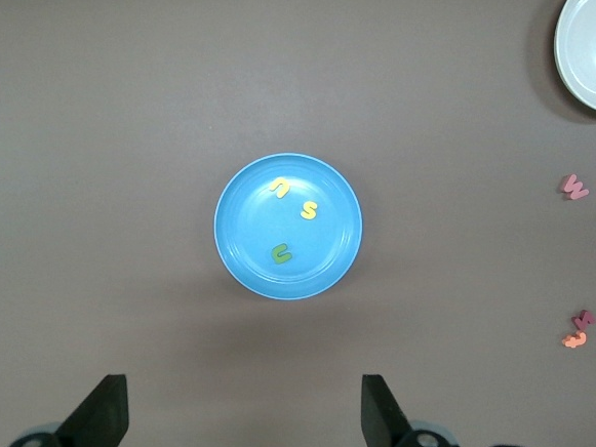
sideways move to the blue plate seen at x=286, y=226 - right 3 centimeters
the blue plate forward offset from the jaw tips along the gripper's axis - 39 centimeters
